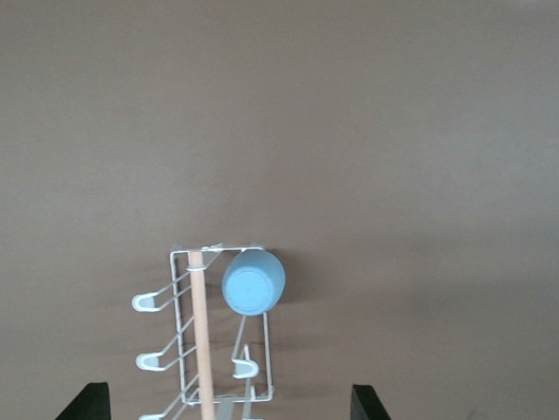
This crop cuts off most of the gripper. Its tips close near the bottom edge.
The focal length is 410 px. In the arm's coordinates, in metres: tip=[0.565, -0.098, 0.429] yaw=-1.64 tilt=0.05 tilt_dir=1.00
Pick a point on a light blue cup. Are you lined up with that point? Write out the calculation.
Light blue cup: pixel (254, 281)
Where the gripper would land: (257, 296)
Error right in the picture ≈ -0.003 m
Error up in the picture ≈ 0.015 m
Picture right, in the arm's axes = (cos(yaw), sin(yaw)) = (cos(-1.64), sin(-1.64)) = (-0.069, -0.998)
Picture up, in the arm's axes = (-sin(yaw), cos(yaw)) = (0.998, -0.069)
Move = error right × picture right + error up × picture up = -0.003 × (-0.069, -0.998) + 0.015 × (0.998, -0.069) = (0.015, 0.002) m
Goal = tip + move = (0.565, -0.098) + (0.015, 0.002) = (0.580, -0.096) m
Length of the move = √(0.015² + 0.002²) = 0.015 m
Lined up (within 0.02 m)? 0.015 < 0.02, so yes
